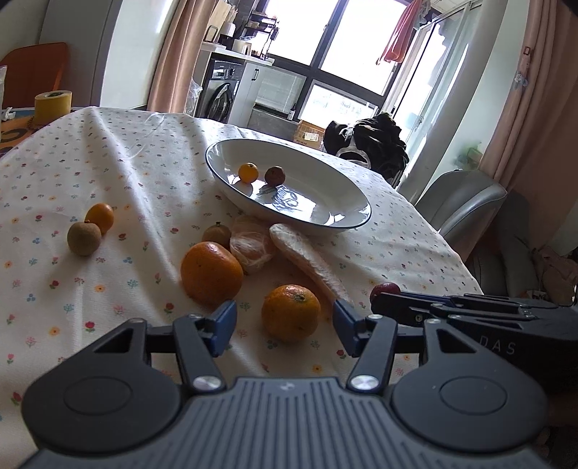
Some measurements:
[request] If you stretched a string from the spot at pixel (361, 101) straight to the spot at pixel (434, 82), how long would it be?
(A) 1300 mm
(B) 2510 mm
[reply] A
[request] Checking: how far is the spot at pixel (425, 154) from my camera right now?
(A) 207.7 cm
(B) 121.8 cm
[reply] B
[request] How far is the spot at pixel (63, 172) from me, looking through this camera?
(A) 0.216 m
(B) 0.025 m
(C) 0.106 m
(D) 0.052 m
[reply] A
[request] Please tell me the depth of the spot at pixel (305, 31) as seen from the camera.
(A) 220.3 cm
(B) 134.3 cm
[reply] A
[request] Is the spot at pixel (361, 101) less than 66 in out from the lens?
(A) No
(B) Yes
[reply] A
